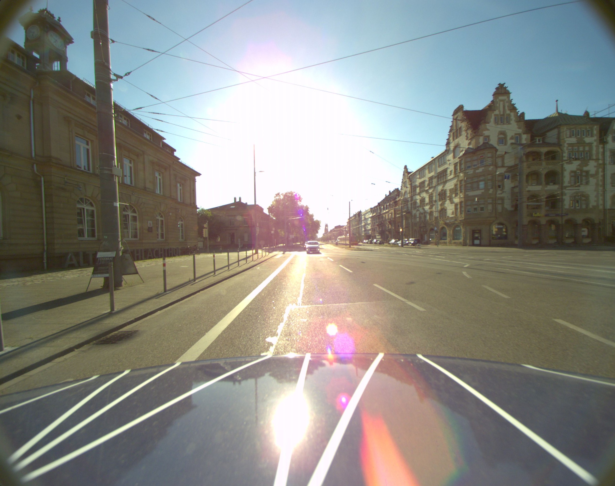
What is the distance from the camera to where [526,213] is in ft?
106

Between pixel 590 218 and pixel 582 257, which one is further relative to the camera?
pixel 590 218

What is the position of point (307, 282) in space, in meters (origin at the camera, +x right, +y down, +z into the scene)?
(-0.03, 1.53, 8.99)

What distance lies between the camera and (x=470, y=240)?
36.0 m

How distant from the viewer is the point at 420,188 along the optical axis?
172 ft

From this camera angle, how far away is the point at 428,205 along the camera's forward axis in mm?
49025

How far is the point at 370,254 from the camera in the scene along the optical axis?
76.3ft

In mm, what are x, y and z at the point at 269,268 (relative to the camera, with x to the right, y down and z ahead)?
(-2531, 1476, 13971)

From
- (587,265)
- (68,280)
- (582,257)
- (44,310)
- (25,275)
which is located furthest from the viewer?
(582,257)

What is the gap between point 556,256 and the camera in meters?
17.2

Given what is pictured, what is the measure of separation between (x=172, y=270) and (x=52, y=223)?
22.8ft

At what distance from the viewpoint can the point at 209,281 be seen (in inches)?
361

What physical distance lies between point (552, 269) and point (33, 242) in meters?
26.8

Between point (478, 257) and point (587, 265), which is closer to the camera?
point (587, 265)

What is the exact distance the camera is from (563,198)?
3215 cm

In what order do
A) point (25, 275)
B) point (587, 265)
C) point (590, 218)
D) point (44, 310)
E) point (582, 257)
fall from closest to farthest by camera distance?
point (44, 310) < point (25, 275) < point (587, 265) < point (582, 257) < point (590, 218)

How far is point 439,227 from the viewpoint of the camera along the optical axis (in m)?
44.7

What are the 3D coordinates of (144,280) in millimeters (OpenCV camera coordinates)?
(-7074, 1515, 9322)

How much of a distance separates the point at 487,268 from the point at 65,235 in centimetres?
2378

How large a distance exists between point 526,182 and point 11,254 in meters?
55.7

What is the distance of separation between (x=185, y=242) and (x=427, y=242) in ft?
159

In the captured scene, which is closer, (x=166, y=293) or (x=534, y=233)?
(x=166, y=293)

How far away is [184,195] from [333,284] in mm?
23902
